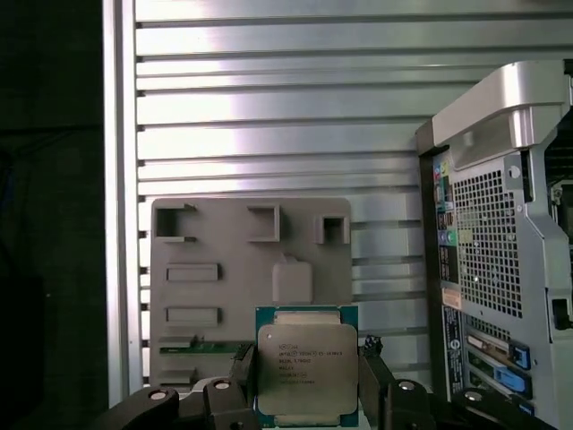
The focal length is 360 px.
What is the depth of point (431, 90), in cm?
40.4
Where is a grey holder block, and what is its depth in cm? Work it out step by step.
Position in the image: (251, 259)
Opposite edges: (150, 289), (352, 289)
Size in pixels = 352 - 150 = 202 px
Physical size ~ 21.9 cm
Distance from the camera = focal length * physical size / size in pixels = 360 * 21.9 / 202 = 39.0 cm
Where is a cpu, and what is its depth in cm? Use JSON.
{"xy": [307, 366], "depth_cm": 15.0}
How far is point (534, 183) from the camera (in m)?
0.24
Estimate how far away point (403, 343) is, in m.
0.39
